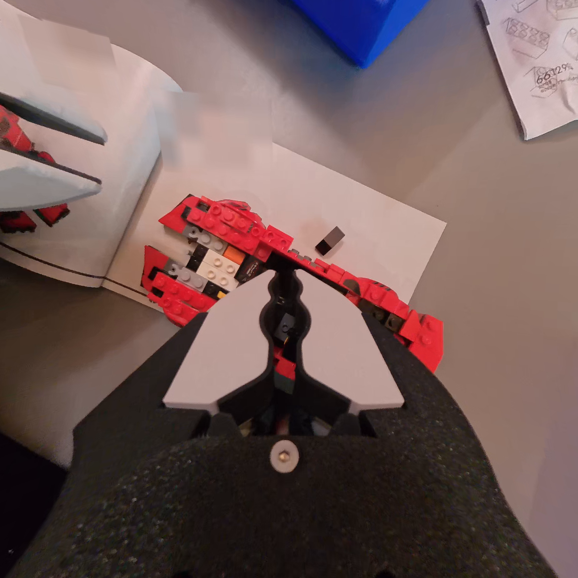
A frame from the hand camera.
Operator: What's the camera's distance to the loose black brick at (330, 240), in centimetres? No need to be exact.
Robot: ~15 cm
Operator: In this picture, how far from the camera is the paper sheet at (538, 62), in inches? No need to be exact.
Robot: ~6 in
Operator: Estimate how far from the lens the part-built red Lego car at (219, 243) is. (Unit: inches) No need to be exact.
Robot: ~5 in
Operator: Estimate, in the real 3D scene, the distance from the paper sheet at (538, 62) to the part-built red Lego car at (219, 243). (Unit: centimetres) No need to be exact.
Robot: ~23 cm
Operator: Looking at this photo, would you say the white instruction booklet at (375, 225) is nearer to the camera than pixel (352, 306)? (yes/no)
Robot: no
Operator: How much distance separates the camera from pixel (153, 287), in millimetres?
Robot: ~138 mm
